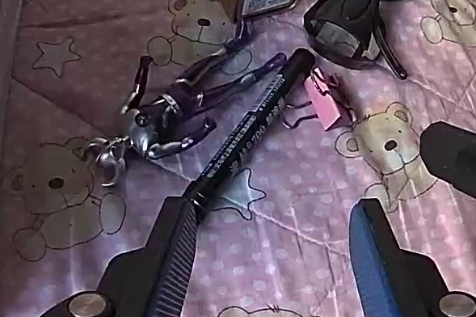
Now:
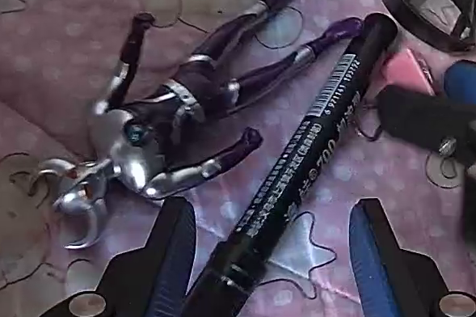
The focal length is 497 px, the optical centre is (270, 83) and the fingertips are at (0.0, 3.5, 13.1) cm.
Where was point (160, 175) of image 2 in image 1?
[155, 145]
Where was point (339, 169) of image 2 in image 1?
[269, 144]
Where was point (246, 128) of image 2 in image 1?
[207, 119]
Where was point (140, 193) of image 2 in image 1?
[144, 155]
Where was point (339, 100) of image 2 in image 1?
[268, 102]
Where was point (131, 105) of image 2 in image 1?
[141, 107]
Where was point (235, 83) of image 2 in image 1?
[201, 94]
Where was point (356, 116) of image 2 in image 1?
[282, 112]
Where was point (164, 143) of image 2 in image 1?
[158, 126]
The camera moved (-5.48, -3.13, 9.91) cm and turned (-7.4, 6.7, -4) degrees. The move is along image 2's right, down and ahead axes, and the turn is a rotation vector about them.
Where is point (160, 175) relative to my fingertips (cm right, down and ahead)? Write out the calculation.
Same point in image 1: (155, 145)
Lens distortion: small
Corrected for the turn = (155, 145) rotated by (7.4, -6.7, 4) degrees = (91, 71)
Parallax in y = 71 - 175 = -104 px
Pixels from centre = 71 - 83 = -12 px
Depth = (focal length * move down - pixels from centre * move ahead) / parallax = (497 * (-3.13) - (-12) * 9.91) / (-104) = (-1555.61 - (-118.92)) / (-104) = -1436.69 / (-104) = 13.8 cm
Right of the camera ~ -3.2 cm
Down from the camera ~ 2.6 cm
Offset = (right, down, depth) - fingertips = (-3.2, 2.6, 13.8) - (0.0, 3.5, 13.1) = (-3.2, -0.9, 0.7) cm
Is that point where the fingertips would close? maybe
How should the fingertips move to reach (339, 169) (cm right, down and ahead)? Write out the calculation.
Same point in image 1: (269, 144)
Lens distortion: small
Corrected for the turn = (269, 144) rotated by (7.4, -6.7, 4) degrees = (209, 77)
Parallax in x = 209 - 339 = -130 px
Pixels from centre = 209 - 270 = -61 px
Depth = (focal length * move right - pixels from centre * move ahead) / parallax = (497 * (-5.48) - (-61) * 9.91) / (-130) = (-2723.56 - (-604.51)) / (-130) = -2119.05 / (-130) = 16.3 cm
Right of the camera = (x - centre x) * depth / focal length = (339 - 270) * 16.3 / 497 = 2.3 cm
Down from the camera = (y - centre y) * depth / focal length = (169 - 83) * 16.3 / 497 = 2.8 cm
Offset = (right, down, depth) - fingertips = (2.3, 2.8, 16.3) - (0.0, 3.5, 13.1) = (2.3, -0.7, 3.2) cm
Is that point where the fingertips would close? no
